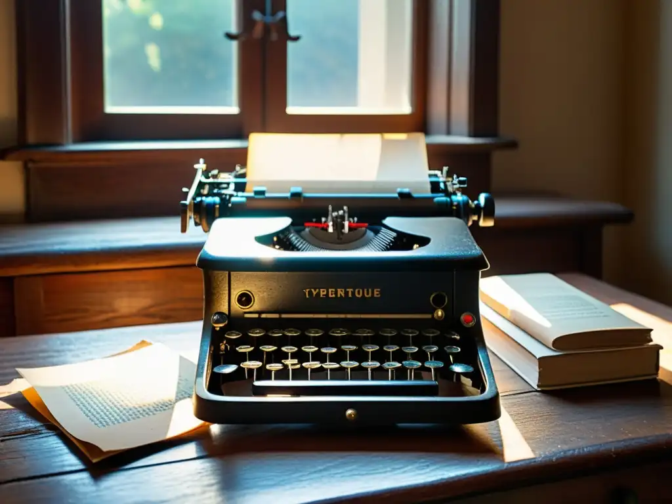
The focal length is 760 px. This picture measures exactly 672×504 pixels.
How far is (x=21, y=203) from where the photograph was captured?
5.32 feet

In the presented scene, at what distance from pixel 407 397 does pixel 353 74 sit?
1.29 meters

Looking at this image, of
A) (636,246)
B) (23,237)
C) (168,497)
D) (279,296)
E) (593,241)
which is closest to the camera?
(168,497)

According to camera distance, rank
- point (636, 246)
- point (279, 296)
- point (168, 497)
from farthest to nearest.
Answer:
point (636, 246), point (279, 296), point (168, 497)

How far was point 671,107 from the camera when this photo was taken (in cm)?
184

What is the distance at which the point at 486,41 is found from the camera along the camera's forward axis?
1.80m

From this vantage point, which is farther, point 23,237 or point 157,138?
point 157,138

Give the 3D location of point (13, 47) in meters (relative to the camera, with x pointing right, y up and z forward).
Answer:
(-0.68, 0.43, 1.60)

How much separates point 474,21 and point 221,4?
602mm

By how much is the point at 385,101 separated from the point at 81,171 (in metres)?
0.80

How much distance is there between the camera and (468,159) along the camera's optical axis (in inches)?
71.6

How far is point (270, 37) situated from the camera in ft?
5.83

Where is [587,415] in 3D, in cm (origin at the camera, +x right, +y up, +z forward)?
(29, -19, 88)

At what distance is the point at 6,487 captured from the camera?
0.71 m

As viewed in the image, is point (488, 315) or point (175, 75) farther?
point (175, 75)

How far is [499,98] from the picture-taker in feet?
6.30

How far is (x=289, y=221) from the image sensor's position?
109 cm

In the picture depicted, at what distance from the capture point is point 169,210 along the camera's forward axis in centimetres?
169

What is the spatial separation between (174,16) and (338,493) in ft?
4.59

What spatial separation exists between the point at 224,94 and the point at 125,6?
0.30m

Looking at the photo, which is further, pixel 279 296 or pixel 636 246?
pixel 636 246

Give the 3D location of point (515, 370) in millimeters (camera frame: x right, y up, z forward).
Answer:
(239, -158, 1016)

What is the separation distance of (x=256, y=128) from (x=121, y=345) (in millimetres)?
829
